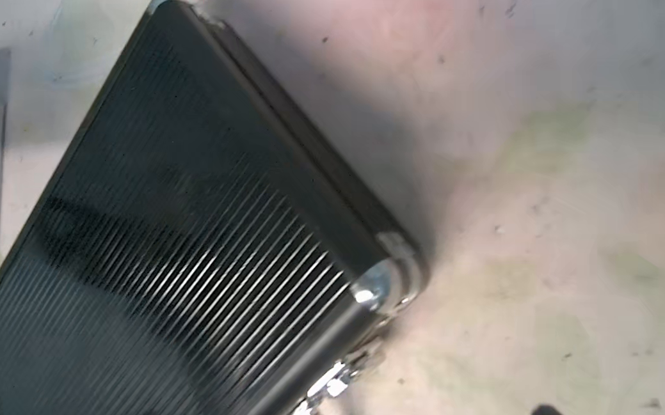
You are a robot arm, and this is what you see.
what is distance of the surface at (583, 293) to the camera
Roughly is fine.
20 cm

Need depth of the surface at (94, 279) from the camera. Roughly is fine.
26 cm

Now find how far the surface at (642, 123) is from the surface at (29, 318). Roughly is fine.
36 cm

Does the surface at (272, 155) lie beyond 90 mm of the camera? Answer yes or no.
Yes

